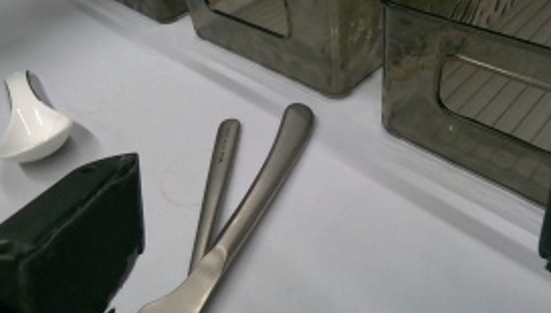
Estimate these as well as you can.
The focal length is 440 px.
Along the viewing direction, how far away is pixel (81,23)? 39 cm
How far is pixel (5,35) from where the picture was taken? 39 cm
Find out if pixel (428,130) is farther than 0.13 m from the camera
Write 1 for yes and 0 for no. 1
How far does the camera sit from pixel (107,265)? 8 cm
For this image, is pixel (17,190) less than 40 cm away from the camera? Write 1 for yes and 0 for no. 1
